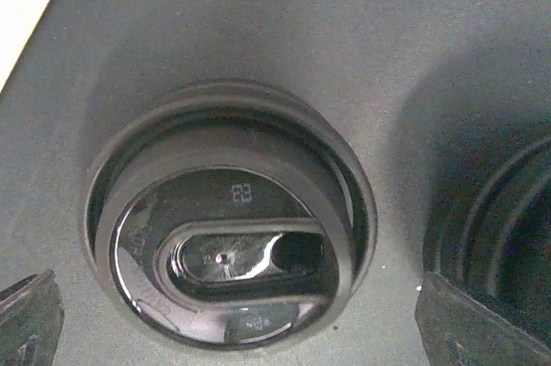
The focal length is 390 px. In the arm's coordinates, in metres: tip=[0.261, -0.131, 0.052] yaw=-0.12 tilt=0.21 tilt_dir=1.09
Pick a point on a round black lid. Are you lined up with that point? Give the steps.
Round black lid: at (227, 243)
Going straight down, the gripper lands at: (234, 263)
Offset right in the picture ≈ -0.002 m
Offset up in the picture ≈ 0.007 m
Picture right, in the arm's axes = (cos(yaw), sin(yaw)) = (cos(-0.12), sin(-0.12)) = (0.993, -0.120)
Picture up, in the arm's axes = (-sin(yaw), cos(yaw)) = (0.120, 0.993)
Move = offset right × picture right + offset up × picture up = -0.002 × (0.993, -0.120) + 0.007 × (0.120, 0.993) = (-0.001, 0.007) m
New position = tip + move = (0.261, -0.131) + (-0.001, 0.007) = (0.260, -0.124) m
Distance to move = √((-0.001)² + 0.007²) = 0.007 m
Lined up (within 0.02 m)? 0.007 < 0.02, so yes
